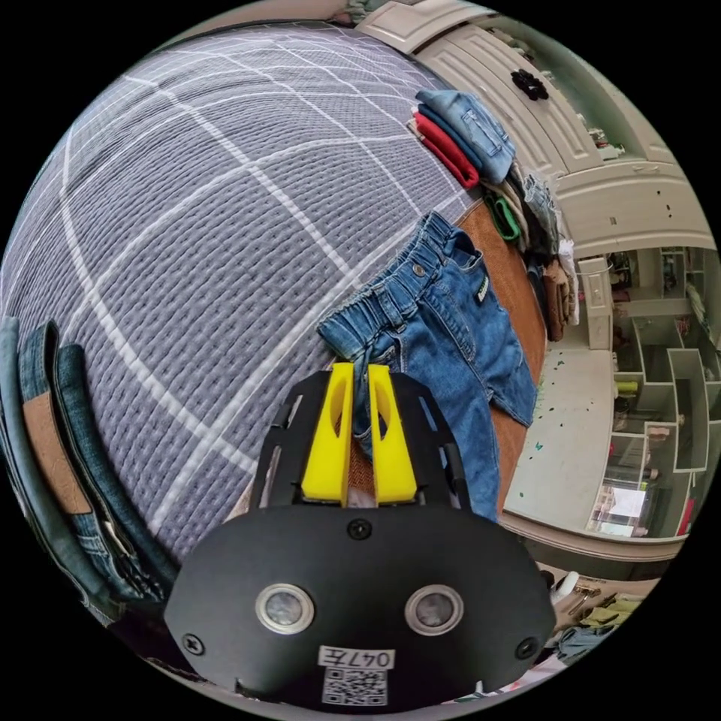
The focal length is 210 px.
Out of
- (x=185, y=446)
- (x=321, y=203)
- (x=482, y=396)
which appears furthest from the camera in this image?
(x=482, y=396)

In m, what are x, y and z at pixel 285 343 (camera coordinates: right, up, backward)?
(-0.068, 0.020, -0.181)

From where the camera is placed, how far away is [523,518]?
102.3cm

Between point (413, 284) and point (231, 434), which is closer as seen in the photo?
point (231, 434)

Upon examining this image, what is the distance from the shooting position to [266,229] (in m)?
0.167

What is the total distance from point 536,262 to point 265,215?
870 millimetres

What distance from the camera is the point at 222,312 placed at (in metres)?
0.151

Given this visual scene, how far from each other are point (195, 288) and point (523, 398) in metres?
0.736

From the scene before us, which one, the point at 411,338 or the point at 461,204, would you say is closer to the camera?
the point at 411,338

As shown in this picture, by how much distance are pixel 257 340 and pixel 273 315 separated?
27mm

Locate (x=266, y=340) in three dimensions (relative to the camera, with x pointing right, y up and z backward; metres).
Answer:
(-0.082, 0.022, -0.172)

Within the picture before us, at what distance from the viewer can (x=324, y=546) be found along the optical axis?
0.137 ft

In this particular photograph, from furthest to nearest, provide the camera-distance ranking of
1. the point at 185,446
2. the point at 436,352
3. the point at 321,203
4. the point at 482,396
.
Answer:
the point at 482,396, the point at 436,352, the point at 321,203, the point at 185,446

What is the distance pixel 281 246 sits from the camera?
0.176m

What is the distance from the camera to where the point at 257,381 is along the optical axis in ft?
0.547

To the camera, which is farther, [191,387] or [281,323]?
[281,323]

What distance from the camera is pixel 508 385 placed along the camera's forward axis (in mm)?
432

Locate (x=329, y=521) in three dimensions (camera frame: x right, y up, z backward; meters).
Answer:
(-0.009, -0.042, -0.048)

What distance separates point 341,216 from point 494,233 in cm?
49.6

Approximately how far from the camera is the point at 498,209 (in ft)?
1.383

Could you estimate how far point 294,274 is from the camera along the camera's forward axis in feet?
0.606

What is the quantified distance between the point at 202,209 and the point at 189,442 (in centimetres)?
21.4

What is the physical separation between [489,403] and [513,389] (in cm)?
12.2
